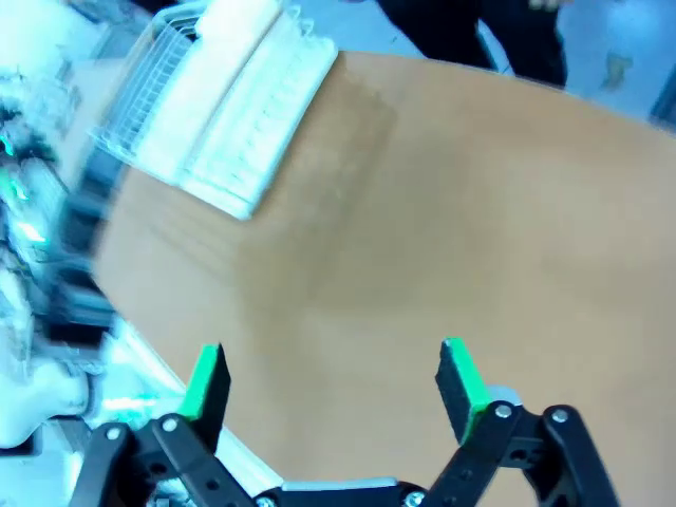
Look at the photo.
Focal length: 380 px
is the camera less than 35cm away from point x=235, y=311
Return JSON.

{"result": false}

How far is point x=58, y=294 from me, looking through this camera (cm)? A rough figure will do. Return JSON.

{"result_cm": 160}

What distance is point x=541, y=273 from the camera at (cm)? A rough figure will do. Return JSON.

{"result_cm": 35}

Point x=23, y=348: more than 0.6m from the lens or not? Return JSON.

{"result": true}

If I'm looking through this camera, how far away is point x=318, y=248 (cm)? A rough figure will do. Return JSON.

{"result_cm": 49}

